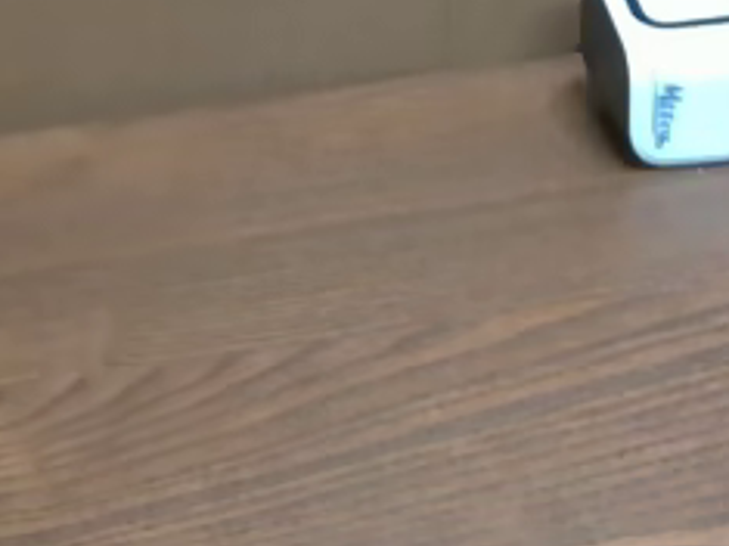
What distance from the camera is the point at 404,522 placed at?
0.329 meters

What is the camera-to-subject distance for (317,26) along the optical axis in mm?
619

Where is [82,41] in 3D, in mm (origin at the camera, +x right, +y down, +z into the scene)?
(-174, -142, 597)

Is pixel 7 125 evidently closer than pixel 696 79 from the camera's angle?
No

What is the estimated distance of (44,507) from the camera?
33.9cm

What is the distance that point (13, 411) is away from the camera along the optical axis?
14.99 inches

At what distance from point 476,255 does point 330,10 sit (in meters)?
0.228

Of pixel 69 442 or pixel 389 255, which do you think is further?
pixel 389 255

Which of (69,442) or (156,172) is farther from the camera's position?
(156,172)

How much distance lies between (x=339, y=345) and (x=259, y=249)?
0.277ft

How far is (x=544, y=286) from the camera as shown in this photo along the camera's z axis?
1.433 ft

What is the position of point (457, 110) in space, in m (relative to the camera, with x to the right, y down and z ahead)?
(0.052, -0.094, 0.589)

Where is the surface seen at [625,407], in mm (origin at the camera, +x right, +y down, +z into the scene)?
(90, 47, 371)

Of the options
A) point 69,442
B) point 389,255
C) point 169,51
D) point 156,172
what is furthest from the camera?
point 169,51

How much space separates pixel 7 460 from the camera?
357mm

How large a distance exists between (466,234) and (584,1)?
0.171m

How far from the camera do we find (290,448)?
360 mm

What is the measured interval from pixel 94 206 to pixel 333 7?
202 mm

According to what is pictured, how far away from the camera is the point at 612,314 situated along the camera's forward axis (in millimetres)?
418

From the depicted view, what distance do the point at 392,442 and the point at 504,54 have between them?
1.173 ft

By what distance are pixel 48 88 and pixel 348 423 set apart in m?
0.350

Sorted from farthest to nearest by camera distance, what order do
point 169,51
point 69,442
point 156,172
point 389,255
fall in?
1. point 169,51
2. point 156,172
3. point 389,255
4. point 69,442

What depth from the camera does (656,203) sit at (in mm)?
489
